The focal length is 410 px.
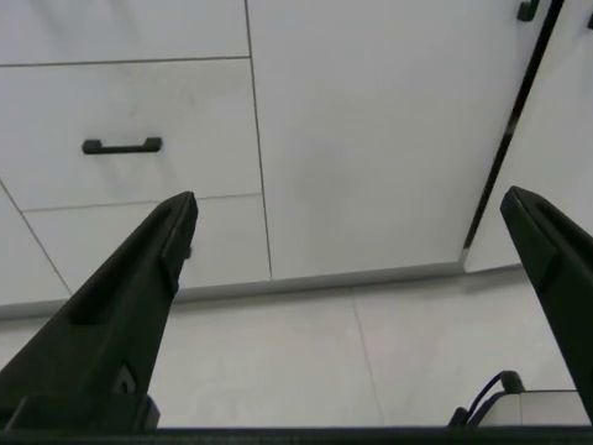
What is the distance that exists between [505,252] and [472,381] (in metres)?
0.255

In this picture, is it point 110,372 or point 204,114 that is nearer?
point 110,372

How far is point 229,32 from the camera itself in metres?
0.486

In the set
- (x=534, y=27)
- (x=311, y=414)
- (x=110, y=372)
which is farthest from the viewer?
(x=311, y=414)

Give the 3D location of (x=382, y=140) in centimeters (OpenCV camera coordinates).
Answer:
(12.6, -12.0, 58.5)

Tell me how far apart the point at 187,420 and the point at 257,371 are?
0.446ft

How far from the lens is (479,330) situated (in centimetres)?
77.9

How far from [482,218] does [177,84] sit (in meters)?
0.539

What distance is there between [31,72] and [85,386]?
558mm

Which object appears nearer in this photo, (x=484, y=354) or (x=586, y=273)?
(x=586, y=273)

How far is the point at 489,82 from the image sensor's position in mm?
544

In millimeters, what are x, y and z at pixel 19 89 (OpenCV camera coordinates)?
(-337, -162, 515)

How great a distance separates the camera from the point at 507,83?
54.8cm

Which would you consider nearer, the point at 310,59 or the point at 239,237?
the point at 310,59

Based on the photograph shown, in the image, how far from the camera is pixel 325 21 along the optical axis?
0.484 metres

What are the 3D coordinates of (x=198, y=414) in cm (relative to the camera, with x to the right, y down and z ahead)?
(-16.0, 31.5, 66.6)

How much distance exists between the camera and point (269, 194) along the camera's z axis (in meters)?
0.630

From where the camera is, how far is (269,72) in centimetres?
51.7

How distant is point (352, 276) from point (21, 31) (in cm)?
64.4

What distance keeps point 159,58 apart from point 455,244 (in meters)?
0.568

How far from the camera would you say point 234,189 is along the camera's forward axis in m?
0.620

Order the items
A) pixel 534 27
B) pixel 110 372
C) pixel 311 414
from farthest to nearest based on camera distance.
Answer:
pixel 311 414, pixel 534 27, pixel 110 372

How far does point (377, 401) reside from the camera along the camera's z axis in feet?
2.233
